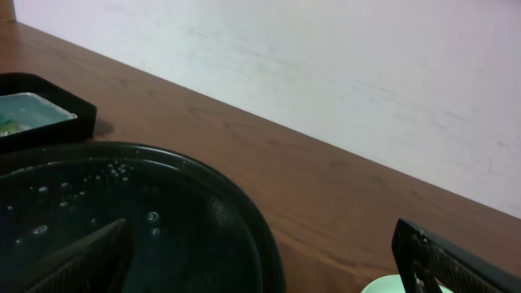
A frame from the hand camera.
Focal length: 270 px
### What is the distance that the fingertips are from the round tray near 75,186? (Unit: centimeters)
about 31.0cm

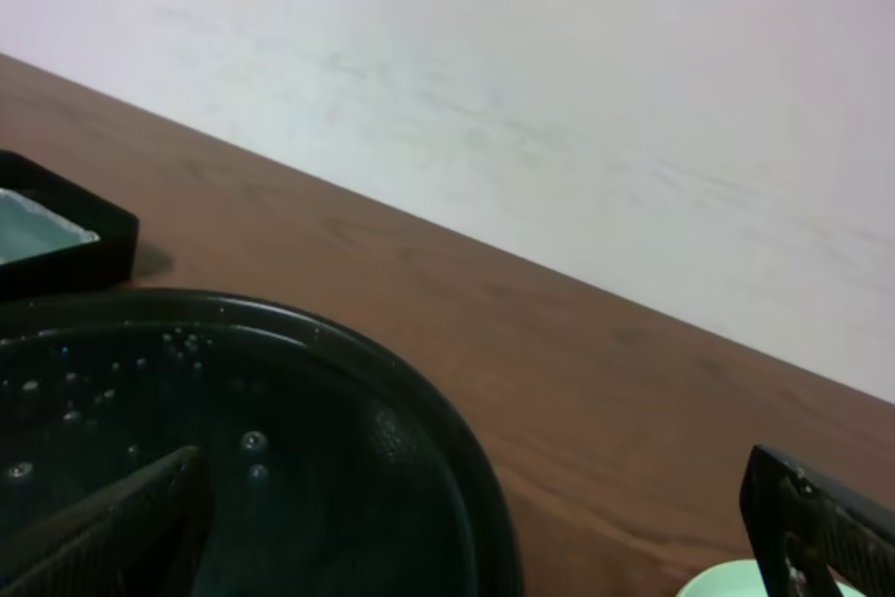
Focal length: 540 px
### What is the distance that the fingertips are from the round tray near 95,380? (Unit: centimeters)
about 31.0cm

